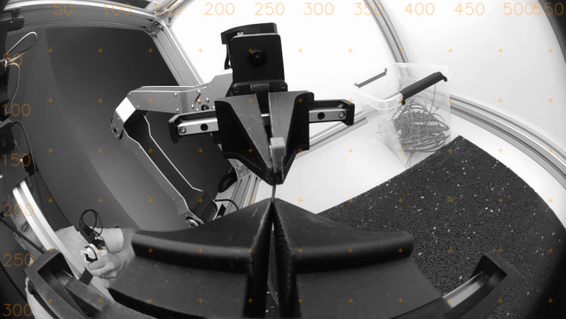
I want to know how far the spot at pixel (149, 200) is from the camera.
1.254 meters
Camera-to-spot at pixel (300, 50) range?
0.637 meters
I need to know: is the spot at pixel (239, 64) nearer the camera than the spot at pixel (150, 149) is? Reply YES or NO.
YES
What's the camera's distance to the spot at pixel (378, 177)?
0.411 meters
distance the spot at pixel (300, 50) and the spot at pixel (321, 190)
0.471 meters
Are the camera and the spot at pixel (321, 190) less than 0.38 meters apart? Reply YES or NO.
NO
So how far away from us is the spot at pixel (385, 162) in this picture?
0.439 meters
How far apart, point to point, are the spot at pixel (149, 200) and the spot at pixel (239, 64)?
1.487 meters
